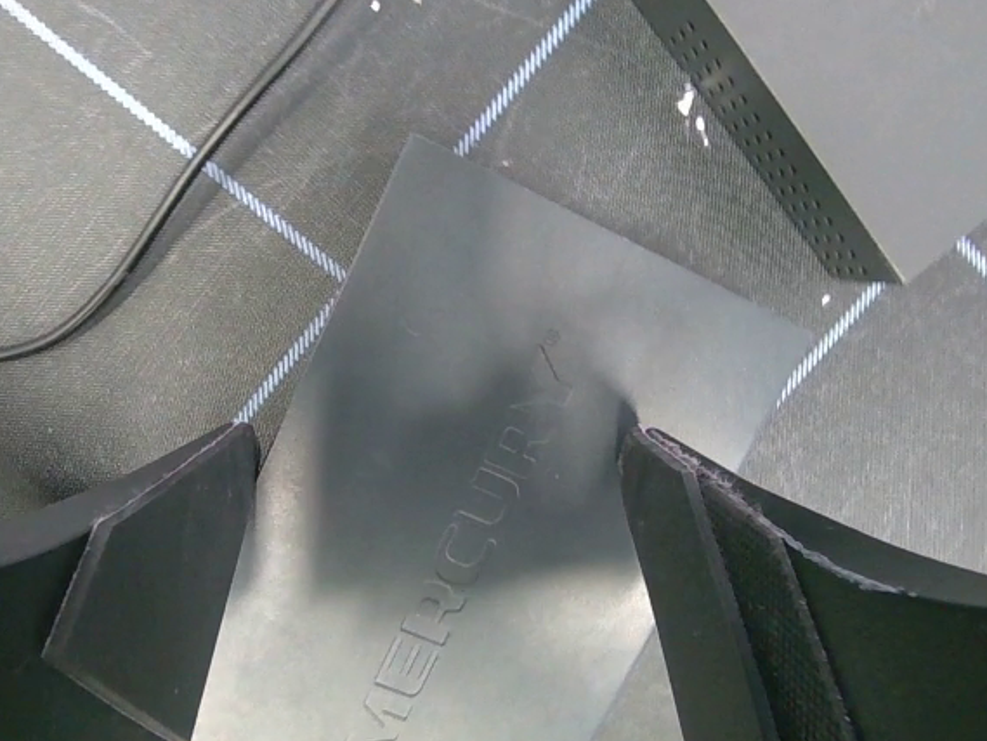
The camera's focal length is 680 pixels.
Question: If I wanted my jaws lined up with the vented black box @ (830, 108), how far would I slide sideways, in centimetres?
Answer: 8.4 centimetres to the right.

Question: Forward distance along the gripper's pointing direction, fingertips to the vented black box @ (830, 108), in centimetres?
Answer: 5.3 centimetres.

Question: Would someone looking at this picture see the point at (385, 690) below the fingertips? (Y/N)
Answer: Y.

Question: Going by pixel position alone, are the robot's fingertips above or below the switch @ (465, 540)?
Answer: Above.

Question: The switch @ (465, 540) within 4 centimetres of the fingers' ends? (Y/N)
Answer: Y.

